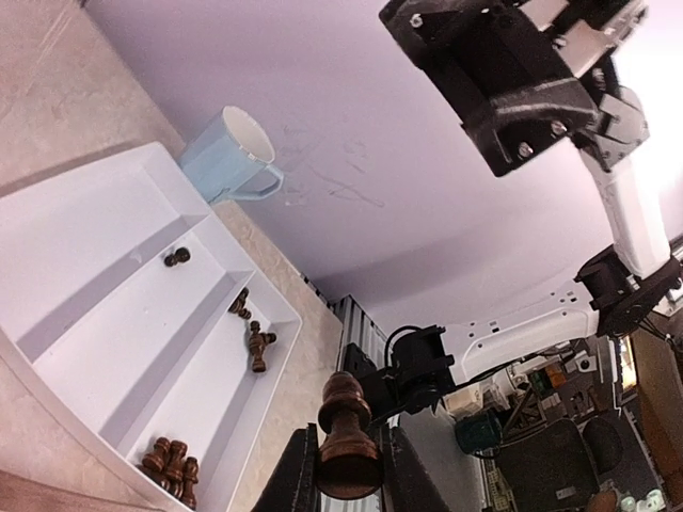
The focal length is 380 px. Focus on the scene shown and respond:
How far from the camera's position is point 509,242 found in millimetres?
598

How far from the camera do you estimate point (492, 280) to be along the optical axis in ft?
2.09

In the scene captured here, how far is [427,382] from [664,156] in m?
0.57

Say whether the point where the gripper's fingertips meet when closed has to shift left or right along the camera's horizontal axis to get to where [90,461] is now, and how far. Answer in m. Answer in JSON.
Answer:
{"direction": "left", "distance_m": 0.167}

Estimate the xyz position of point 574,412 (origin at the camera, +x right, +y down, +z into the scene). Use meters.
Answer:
(2.173, 1.460, 2.864)

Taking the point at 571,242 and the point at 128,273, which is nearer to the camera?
the point at 128,273

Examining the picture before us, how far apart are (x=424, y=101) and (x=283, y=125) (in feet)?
0.70

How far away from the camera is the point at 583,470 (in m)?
1.29

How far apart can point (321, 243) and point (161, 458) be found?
1.495 feet

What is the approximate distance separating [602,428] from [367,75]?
1.84 meters

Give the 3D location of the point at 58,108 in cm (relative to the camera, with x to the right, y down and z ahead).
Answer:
(-29.8, -15.5, 29.4)

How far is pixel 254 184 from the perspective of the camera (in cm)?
41.3

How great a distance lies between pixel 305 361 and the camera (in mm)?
464

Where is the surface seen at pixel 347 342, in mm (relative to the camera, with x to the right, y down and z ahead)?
(7, 135, 580)

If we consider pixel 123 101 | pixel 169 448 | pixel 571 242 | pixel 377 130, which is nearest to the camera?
pixel 169 448

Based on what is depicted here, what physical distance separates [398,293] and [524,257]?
0.772 feet

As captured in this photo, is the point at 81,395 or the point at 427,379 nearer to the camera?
the point at 81,395

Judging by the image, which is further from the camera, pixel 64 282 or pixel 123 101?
pixel 123 101

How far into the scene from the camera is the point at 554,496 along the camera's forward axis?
4.161 feet

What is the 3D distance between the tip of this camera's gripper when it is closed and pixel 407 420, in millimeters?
558

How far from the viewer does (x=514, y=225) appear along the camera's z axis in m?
0.58

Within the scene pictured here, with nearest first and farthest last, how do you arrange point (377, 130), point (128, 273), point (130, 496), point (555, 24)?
point (555, 24) < point (130, 496) < point (128, 273) < point (377, 130)

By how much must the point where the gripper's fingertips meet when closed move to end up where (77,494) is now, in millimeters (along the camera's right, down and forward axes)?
(-153, 86, 53)

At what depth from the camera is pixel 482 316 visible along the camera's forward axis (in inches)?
26.68

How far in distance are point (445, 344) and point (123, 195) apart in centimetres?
39.2

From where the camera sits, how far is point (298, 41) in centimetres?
47.8

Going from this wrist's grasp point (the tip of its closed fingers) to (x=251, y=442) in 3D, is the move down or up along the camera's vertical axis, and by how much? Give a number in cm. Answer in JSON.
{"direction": "down", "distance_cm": 10.2}
